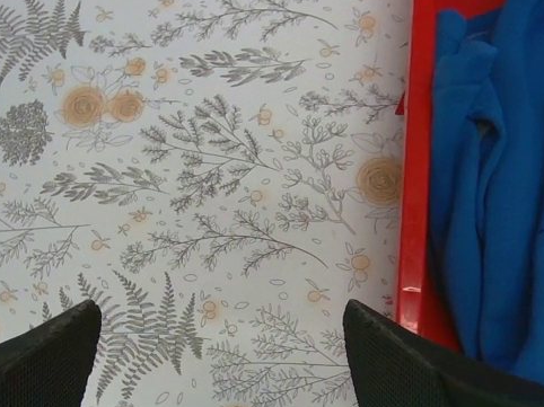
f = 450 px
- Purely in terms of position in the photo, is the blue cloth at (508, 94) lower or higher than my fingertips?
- The blue cloth at (508, 94) is higher in the photo.
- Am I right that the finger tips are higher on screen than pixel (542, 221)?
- No.
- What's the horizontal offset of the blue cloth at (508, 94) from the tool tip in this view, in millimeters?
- For the blue cloth at (508, 94): 170 mm to the right.
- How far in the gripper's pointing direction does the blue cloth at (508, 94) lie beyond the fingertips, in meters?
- I'd say 0.160 m.
